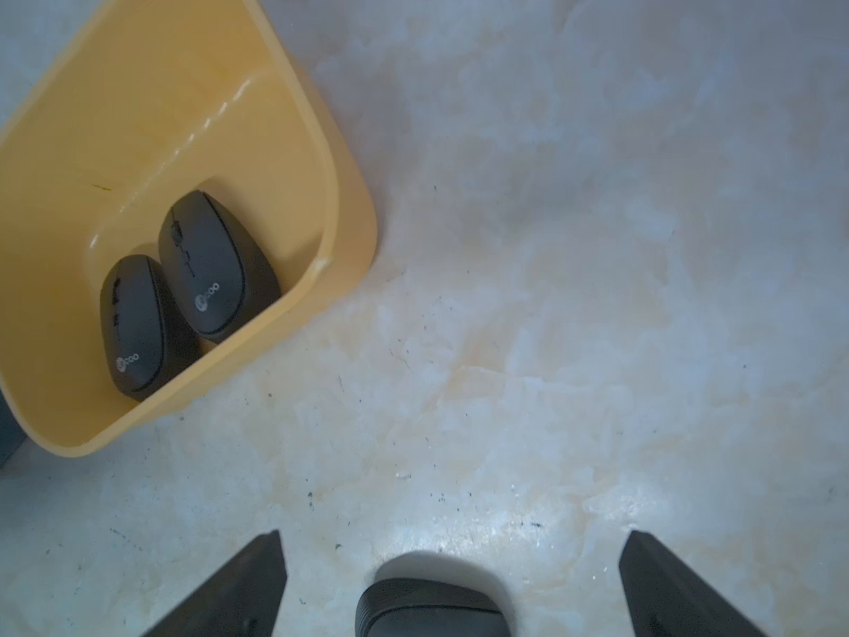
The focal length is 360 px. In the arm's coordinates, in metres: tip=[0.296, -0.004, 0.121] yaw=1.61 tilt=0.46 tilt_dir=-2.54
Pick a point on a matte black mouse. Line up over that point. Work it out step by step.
Matte black mouse: at (220, 275)
Going straight down, the gripper lands at: (508, 413)
Error right in the image ≈ -0.159 m
Error up in the image ≈ 0.071 m
Image right, in the arm's axes = (cos(yaw), sin(yaw)) = (cos(1.61), sin(1.61)) = (-0.039, 0.999)
Image up, in the arm's axes = (-sin(yaw), cos(yaw)) = (-0.999, -0.039)
Move = error right · image right + error up · image up = -0.159 · (-0.039, 0.999) + 0.071 · (-0.999, -0.039) = (-0.065, -0.162) m
Target = tip + move = (0.296, -0.004) + (-0.065, -0.162) = (0.231, -0.166) m
Distance to move = √((-0.065)² + (-0.162)²) = 0.175 m
Lined up to begin with (within 0.02 m)? 0.175 ≥ 0.02, so no
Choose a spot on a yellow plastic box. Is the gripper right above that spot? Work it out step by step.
Yellow plastic box: at (174, 102)
Going straight down, the gripper lands at: (508, 413)
Error right in the image ≈ -0.198 m
Error up in the image ≈ 0.168 m
Image right, in the arm's axes = (cos(yaw), sin(yaw)) = (cos(1.61), sin(1.61)) = (-0.039, 0.999)
Image up, in the arm's axes = (-sin(yaw), cos(yaw)) = (-0.999, -0.039)
Move = error right · image right + error up · image up = -0.198 · (-0.039, 0.999) + 0.168 · (-0.999, -0.039) = (-0.160, -0.204) m
Target = tip + move = (0.296, -0.004) + (-0.160, -0.204) = (0.136, -0.208) m
Distance to move = √((-0.160)² + (-0.204)²) = 0.259 m
Lined up (within 0.02 m)? 0.259 ≥ 0.02, so no
